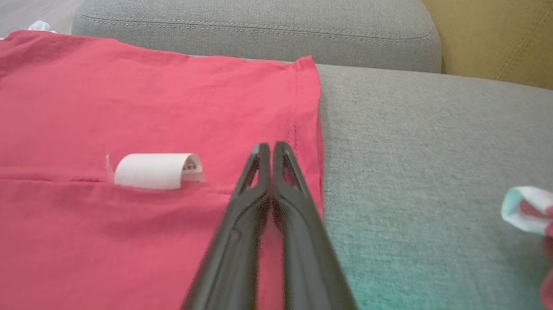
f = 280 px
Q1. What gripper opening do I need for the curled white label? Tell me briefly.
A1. Close to 0.6 in.

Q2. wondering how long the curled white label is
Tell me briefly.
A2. About 1.4 in.

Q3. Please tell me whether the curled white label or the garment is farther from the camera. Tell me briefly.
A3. The garment is the more distant one.

